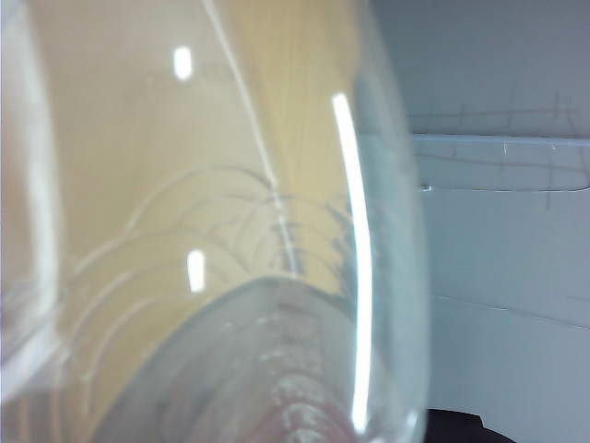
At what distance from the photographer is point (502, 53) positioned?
1.516 metres

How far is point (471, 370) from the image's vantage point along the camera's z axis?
1.588m

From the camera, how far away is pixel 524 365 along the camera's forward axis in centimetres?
152.5

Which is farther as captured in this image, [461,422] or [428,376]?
[428,376]

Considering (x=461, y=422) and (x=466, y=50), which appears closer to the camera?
(x=461, y=422)

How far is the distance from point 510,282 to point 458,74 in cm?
79.2

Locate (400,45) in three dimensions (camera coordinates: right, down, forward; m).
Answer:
(0.393, -0.683, 1.650)

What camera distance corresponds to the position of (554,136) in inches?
57.64

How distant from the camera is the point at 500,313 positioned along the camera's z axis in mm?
1546

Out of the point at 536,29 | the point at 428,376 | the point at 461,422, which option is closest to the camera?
the point at 461,422

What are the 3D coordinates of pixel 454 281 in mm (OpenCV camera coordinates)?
(585, 231, 1600)

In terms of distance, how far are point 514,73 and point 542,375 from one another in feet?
3.551

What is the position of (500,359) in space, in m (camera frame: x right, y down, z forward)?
(0.736, 0.512, 1.552)

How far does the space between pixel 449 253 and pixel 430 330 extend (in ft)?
1.025

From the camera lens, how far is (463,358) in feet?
5.240

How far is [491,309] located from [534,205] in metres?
0.406

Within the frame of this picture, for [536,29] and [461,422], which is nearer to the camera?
[461,422]

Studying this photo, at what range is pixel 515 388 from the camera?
153.8 cm

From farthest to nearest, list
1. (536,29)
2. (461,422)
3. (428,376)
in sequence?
(428,376) → (536,29) → (461,422)

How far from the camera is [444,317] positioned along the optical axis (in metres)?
1.616

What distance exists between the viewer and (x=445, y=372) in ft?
5.314

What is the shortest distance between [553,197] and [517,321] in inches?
18.05

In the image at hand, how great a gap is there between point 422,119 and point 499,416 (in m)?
1.150
